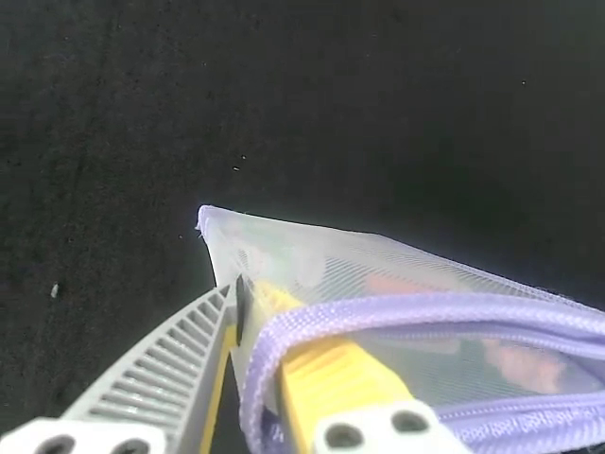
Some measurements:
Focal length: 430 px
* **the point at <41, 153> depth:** 11 inches
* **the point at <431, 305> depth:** 4 inches
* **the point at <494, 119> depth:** 13 inches
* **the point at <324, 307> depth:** 4 inches
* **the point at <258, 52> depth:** 12 inches
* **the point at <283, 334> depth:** 4 inches
